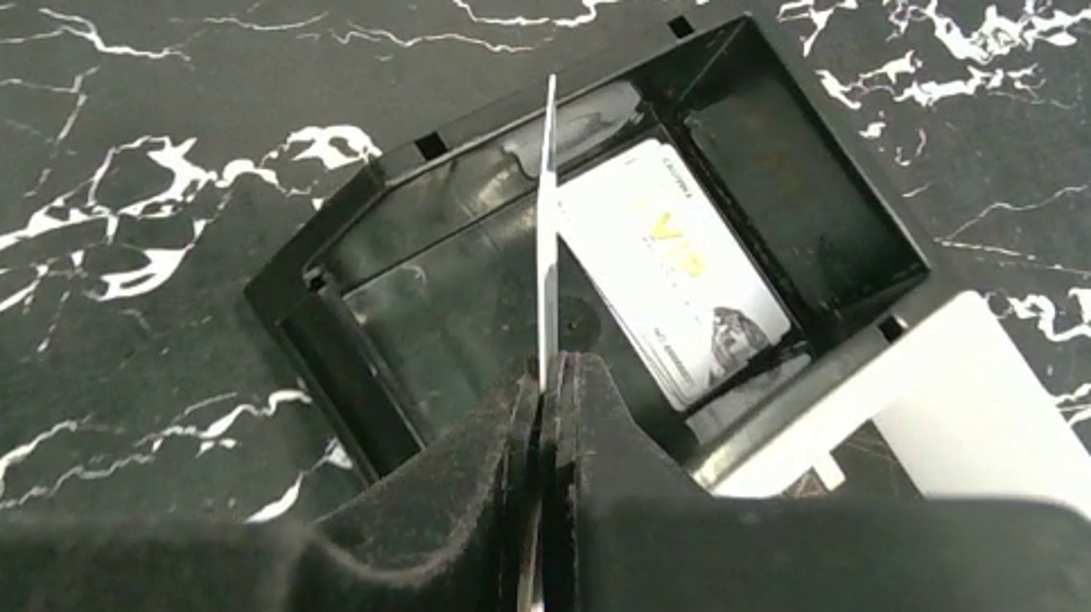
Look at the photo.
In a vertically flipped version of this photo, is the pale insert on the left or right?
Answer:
right
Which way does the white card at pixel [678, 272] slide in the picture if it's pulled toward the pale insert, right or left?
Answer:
right
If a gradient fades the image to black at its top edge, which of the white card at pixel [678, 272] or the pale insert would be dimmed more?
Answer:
the white card
